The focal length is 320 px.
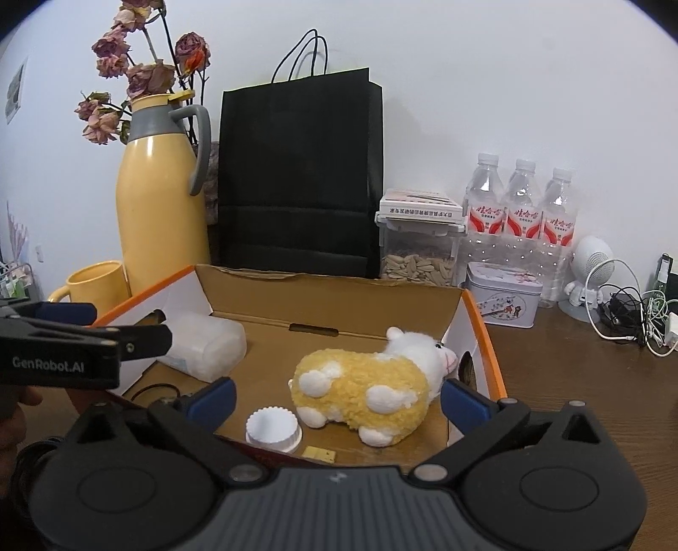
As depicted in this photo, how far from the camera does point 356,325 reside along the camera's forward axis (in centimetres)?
34.9

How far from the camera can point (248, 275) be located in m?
0.354

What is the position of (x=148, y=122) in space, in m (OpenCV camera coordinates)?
(-0.255, -0.245, 0.312)

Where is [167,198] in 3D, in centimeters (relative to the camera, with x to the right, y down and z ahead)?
(-22.3, -13.9, 35.0)

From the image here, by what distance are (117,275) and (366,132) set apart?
15.05 inches

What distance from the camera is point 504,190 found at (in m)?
0.415

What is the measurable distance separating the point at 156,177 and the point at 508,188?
0.505 meters

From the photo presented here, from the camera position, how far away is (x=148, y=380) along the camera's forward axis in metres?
0.264

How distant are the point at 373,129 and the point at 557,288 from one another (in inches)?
14.68

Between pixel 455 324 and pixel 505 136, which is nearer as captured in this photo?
pixel 455 324

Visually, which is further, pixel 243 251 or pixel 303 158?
pixel 243 251

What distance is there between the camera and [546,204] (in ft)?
1.273

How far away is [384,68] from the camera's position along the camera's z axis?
0.405 m

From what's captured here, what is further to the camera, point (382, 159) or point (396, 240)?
point (382, 159)

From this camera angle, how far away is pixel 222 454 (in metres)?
0.061

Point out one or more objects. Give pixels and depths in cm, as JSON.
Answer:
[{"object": "black paper bag", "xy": [296, 178], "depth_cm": 41.9}, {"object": "seed container", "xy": [418, 250], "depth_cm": 39.1}, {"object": "yellow thermos jug", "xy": [163, 203], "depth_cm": 34.9}, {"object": "open cardboard box", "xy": [331, 292], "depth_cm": 33.8}, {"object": "white ridged cap", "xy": [273, 429], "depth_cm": 20.2}]

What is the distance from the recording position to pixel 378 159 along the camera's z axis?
0.415 metres

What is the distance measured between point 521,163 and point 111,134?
683mm
